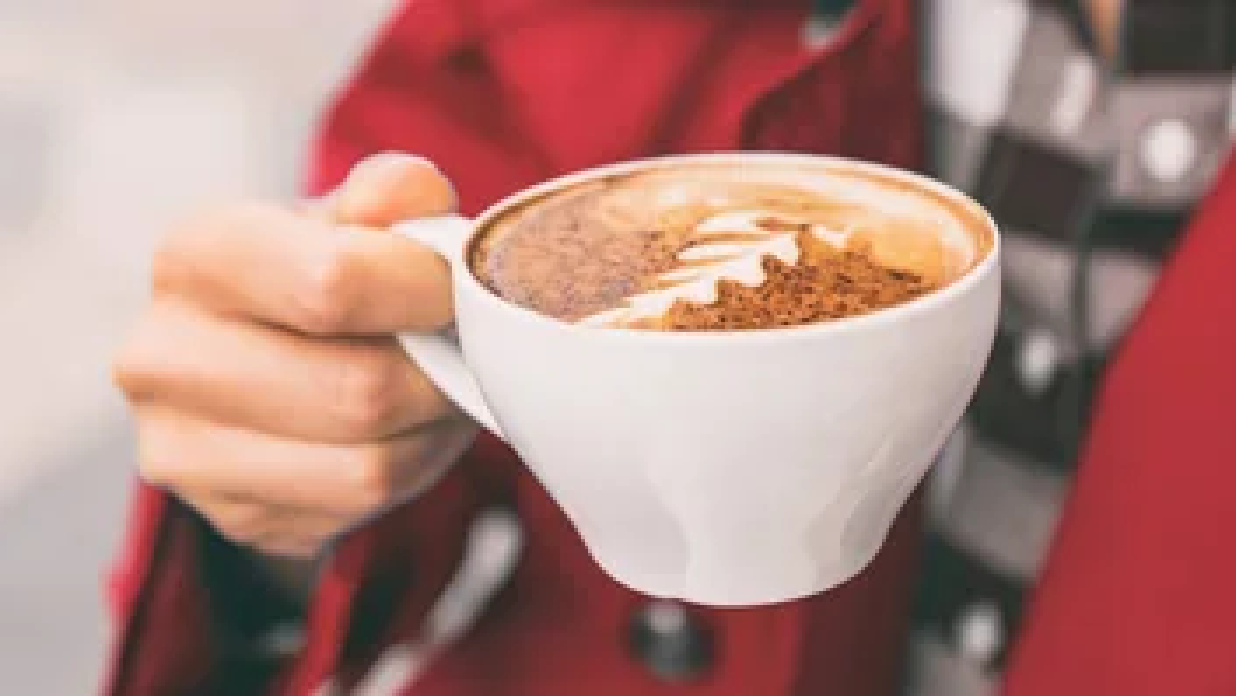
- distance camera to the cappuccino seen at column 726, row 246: 48.4 centimetres
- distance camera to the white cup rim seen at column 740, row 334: 42.2 centimetres
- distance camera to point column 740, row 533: 46.5 centimetres
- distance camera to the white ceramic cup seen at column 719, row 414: 43.0 centimetres
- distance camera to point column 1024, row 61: 64.8 centimetres
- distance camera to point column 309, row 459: 56.6 centimetres
